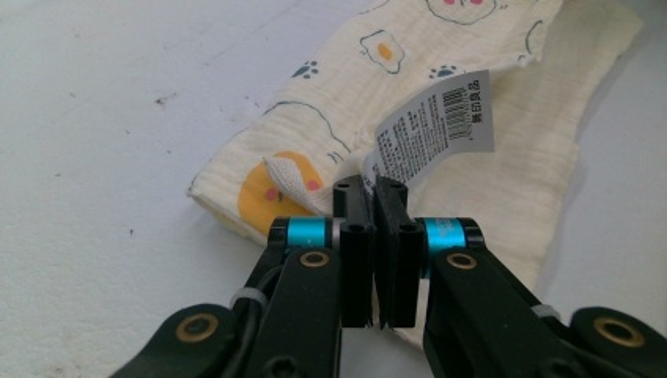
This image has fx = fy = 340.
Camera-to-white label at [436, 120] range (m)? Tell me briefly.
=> Roughly 0.153 m from the viewpoint.
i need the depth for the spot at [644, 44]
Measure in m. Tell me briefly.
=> Depth: 0.231 m.
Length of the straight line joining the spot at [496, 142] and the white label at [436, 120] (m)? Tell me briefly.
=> Roughly 0.049 m in a straight line.
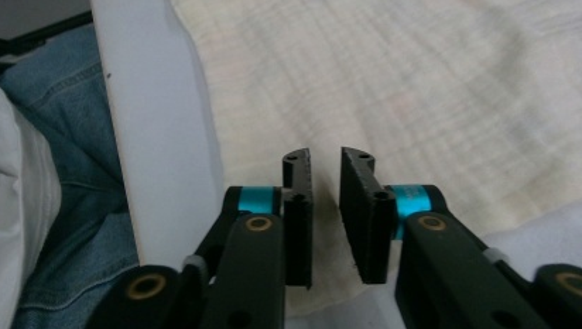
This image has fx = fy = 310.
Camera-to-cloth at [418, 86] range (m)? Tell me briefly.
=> Roughly 0.131 m from the viewpoint.
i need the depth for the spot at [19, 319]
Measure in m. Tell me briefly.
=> Depth: 0.185 m.
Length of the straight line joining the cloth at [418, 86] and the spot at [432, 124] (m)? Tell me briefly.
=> Roughly 0.020 m in a straight line.
